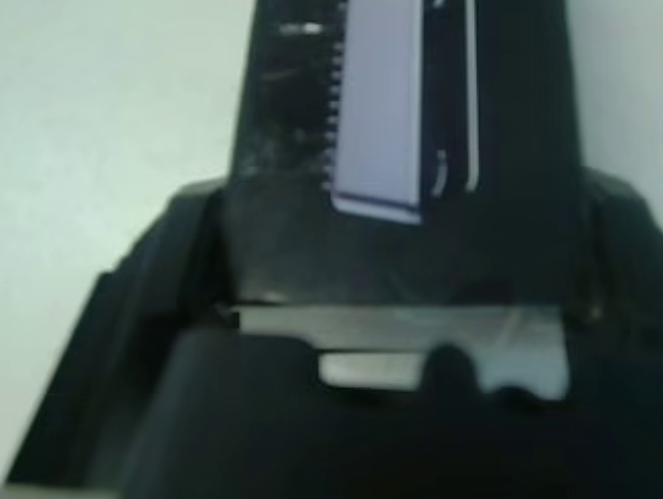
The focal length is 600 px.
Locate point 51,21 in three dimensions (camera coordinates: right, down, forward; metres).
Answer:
(-0.079, -0.065, 0.179)

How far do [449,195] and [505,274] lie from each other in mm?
15

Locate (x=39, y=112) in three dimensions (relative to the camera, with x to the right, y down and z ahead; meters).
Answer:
(-0.080, -0.038, 0.174)

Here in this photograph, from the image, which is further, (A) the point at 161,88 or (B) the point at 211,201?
(A) the point at 161,88

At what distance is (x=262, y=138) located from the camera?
0.099 meters

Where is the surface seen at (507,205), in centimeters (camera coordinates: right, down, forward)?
(2.7, -0.7, 8.9)

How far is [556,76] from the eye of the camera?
0.096m

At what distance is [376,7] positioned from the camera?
105 millimetres

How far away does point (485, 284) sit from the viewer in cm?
8.5

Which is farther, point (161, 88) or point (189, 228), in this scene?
point (161, 88)

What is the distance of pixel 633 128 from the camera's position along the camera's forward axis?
151 millimetres

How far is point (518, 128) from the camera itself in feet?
0.306

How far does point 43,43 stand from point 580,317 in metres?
0.165

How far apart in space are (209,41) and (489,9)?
94 mm

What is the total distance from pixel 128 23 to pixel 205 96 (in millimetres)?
33

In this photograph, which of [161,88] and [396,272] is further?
[161,88]

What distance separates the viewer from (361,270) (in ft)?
0.290

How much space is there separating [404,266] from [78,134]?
0.120m

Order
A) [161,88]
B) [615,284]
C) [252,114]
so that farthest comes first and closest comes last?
[161,88], [252,114], [615,284]

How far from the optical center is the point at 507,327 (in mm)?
87

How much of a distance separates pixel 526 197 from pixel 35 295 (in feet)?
0.431

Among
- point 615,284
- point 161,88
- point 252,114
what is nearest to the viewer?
point 615,284

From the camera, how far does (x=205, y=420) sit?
53 millimetres
